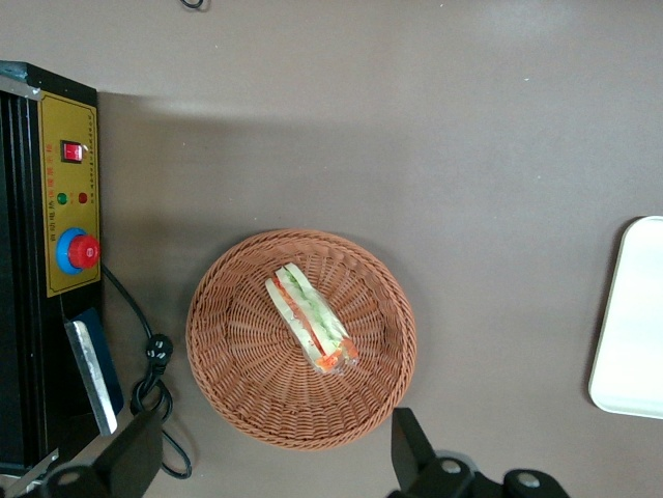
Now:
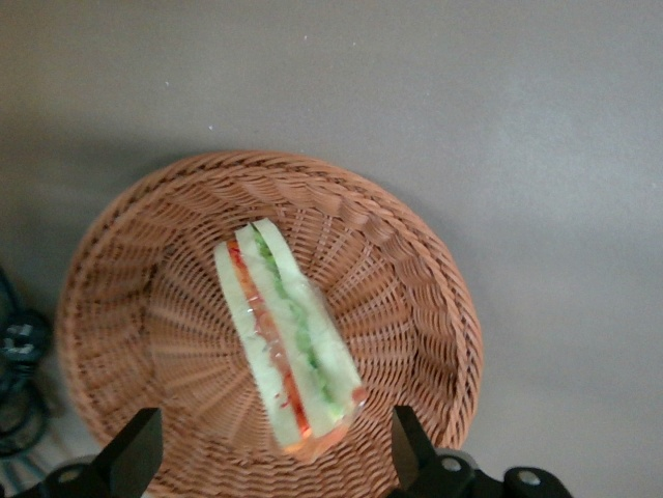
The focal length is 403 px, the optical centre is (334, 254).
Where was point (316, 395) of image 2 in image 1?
[326, 339]
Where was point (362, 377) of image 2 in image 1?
[354, 344]
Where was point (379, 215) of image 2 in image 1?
[348, 253]
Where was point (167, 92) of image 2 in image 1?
[230, 203]
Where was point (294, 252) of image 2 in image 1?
[308, 278]
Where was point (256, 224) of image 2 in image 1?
[286, 266]
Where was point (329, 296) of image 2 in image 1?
[330, 300]
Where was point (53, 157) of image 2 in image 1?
[170, 245]
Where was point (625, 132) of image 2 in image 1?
[472, 192]
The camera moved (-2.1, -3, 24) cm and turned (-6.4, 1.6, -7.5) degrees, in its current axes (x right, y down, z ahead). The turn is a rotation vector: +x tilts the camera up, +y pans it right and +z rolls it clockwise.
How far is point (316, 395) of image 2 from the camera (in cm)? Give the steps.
In image 1: (326, 339)
Lens distortion: small
Corrected for the turn = (326, 339) rotated by (6.4, -1.6, 7.5) degrees = (307, 291)
Disparity in y = 291 - 395 = -104 px
Pixels from centre = 291 - 254 = 37 px
Depth = (focal length × move down - pixels from centre × move ahead) / disparity = (403 × (-3) - 37 × 24) / (-104) = (-1209 - 888) / (-104) = -2097 / (-104) = 20.2 cm
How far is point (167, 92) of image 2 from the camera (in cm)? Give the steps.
In image 1: (230, 203)
Lens distortion: small
Corrected for the turn = (230, 203) rotated by (6.4, -1.6, 7.5) degrees = (226, 142)
Disparity in x = 226 - 167 = 59 px
Pixels from centre = 226 - 334 = -108 px
Depth = (focal length × move right - pixels from centre × move ahead) / disparity = (403 × (-2.1) - (-108) × 24) / 59 = (-846.3 - (-2592)) / 59 = 1745.7 / 59 = 29.6 cm
